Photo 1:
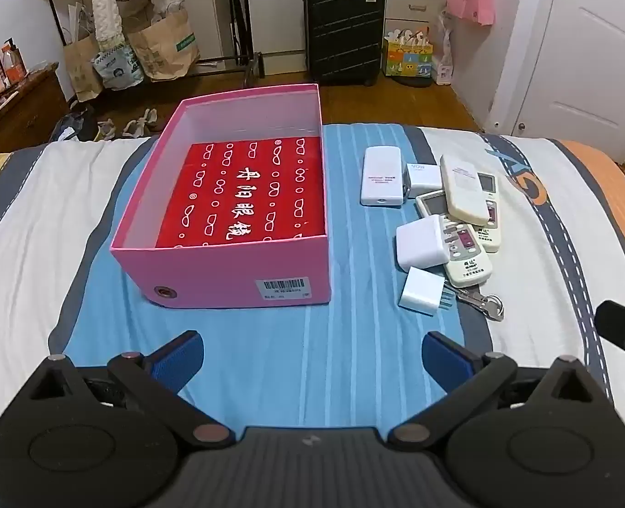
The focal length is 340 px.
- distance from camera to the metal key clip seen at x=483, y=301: 342 millimetres
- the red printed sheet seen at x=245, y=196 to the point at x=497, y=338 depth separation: 113 millimetres
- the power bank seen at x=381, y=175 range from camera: 455 millimetres
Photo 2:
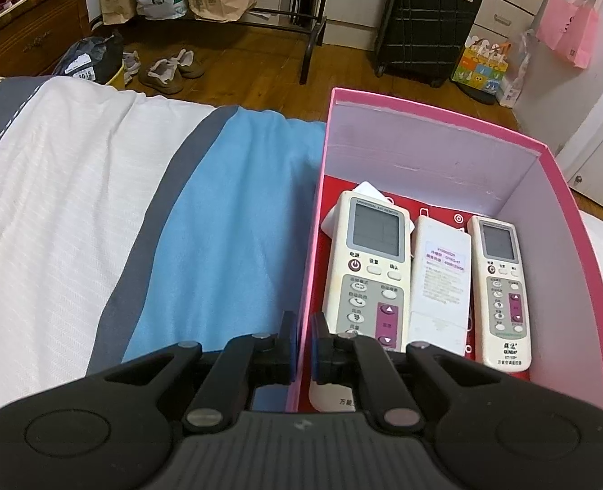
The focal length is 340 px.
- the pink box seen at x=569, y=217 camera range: 206 millimetres
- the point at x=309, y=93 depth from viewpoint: 1144 millimetres
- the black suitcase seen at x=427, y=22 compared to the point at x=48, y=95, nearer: The point at x=48, y=95
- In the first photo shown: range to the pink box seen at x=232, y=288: 326 millimetres
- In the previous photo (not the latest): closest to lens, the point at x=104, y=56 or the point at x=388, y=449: The point at x=388, y=449
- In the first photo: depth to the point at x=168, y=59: 1246 millimetres
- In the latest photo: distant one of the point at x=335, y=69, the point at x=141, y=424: The point at x=335, y=69
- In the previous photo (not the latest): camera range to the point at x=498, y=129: 1318 millimetres
